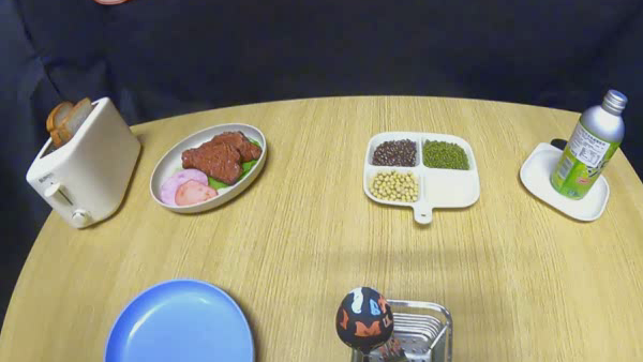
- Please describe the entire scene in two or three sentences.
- A light wooden table with a curved edge stands against a dark fabric backdrop. Along its far side are a white toaster holding bread, an oval dish of meat with other food, a divided white tray with three kinds of beans or grains, and a green and silver bottle on a small white tray. Nearer the camera are a blue plate and a dark ball with colourful markings beside a metal rack or basket.
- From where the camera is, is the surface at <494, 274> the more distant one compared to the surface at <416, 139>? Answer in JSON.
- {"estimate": false}
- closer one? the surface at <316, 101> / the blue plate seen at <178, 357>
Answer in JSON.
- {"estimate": "blue plate seen at <178, 357>"}
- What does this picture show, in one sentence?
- The picture shows a wooden table set with a toaster, several dishes of food, a bottle, a blue plate and a dark, colourfully marked ball beside a metal rack or basket.
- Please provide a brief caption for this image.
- Food and kitchen items on a wooden table
